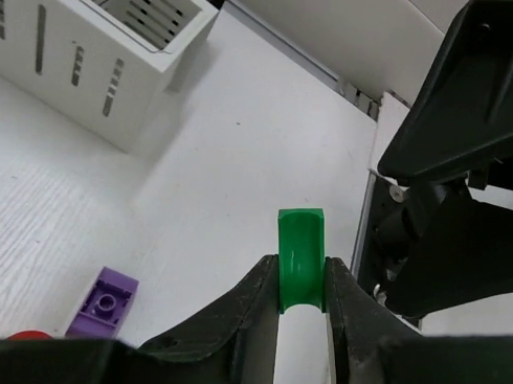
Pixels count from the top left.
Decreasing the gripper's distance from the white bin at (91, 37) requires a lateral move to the left.
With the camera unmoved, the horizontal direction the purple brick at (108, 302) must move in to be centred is right.
